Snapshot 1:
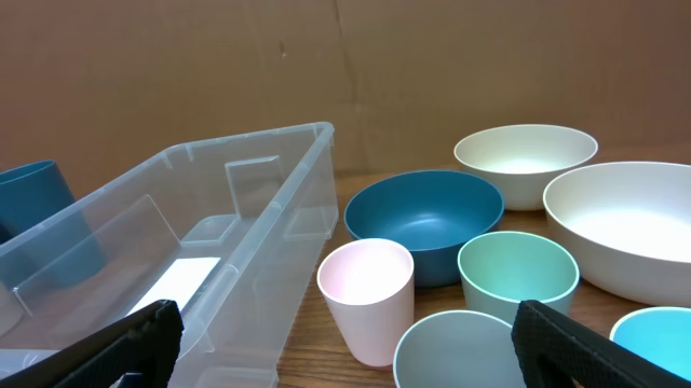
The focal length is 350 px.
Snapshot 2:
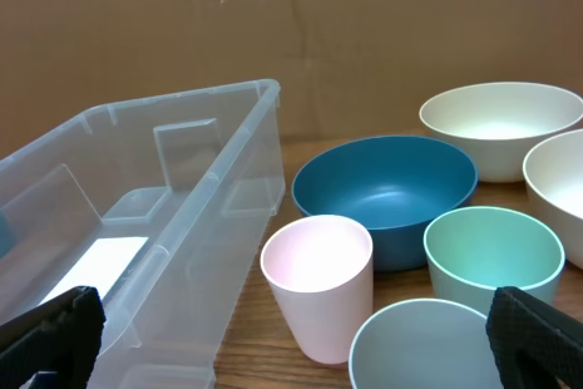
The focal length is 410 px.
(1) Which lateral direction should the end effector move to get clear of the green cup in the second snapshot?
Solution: left
